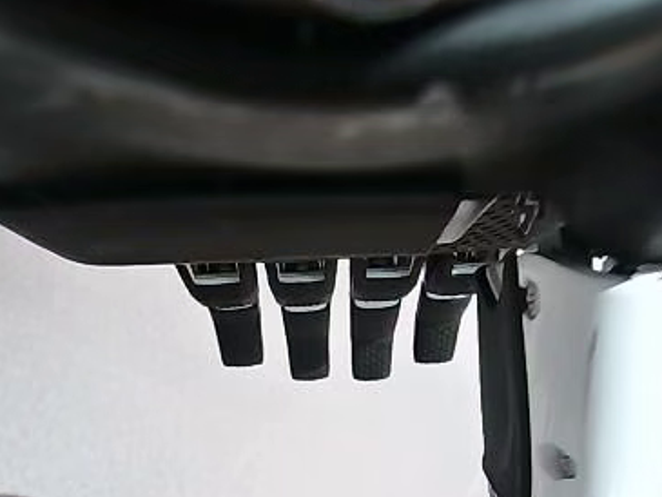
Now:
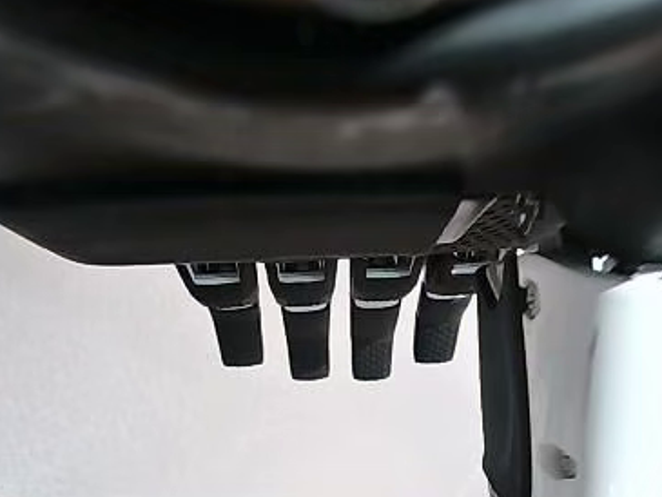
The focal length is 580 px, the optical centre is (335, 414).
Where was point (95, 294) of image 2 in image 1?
[85, 308]
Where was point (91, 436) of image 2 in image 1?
[85, 457]
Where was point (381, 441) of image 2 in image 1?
[385, 447]
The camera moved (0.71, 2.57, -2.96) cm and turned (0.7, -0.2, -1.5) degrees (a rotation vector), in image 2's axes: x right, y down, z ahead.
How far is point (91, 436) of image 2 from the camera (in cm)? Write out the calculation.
Same point in image 1: (85, 457)
Lens distortion: small
With the camera's turn undone = (85, 457) rotated by (-0.7, 0.2, 1.5) degrees = (86, 458)
Parallax in y = 458 - 436 = 22 px
Pixels from centre = 458 - 414 = 44 px
Depth = (focal length * move down - pixels from centre * move ahead) / parallax = (580 * 2.57 - 44 * (-2.96)) / 22 = (1490.6 - (-130.24)) / 22 = 1620.84 / 22 = 73.7 cm
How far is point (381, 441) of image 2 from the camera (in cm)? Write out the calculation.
Same point in image 1: (385, 447)
Lens distortion: small
With the camera's turn undone = (385, 447) rotated by (-0.7, 0.2, 1.5) degrees = (386, 455)
Parallax in y = 455 - 441 = 14 px
Pixels from centre = 455 - 414 = 41 px
Depth = (focal length * move down - pixels from centre * move ahead) / parallax = (580 * 2.57 - 41 * (-2.96)) / 14 = (1490.6 - (-121.36)) / 14 = 1611.96 / 14 = 115.1 cm
